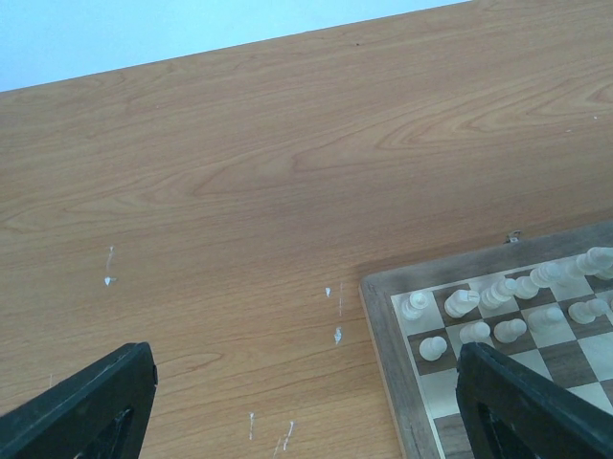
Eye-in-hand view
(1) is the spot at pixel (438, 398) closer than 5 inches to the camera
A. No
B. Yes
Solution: A. No
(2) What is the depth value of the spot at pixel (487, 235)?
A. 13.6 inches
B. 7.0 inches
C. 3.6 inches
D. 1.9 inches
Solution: A. 13.6 inches
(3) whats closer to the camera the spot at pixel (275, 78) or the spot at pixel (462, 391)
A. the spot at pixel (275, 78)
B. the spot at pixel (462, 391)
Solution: B. the spot at pixel (462, 391)
